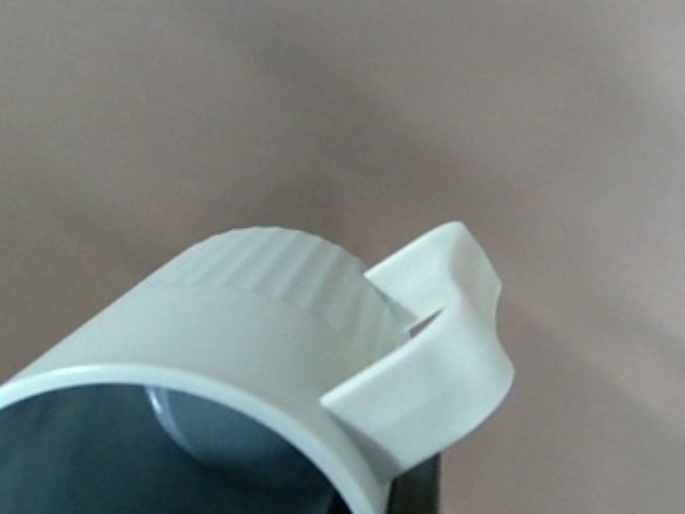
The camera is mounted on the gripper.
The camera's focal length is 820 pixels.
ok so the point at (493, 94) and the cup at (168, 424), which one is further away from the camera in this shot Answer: point at (493, 94)
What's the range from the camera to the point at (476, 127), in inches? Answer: 11.1
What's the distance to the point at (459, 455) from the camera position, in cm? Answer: 31.0
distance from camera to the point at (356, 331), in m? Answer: 0.162
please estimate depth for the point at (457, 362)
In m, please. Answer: 0.137
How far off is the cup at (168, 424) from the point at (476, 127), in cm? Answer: 14.2
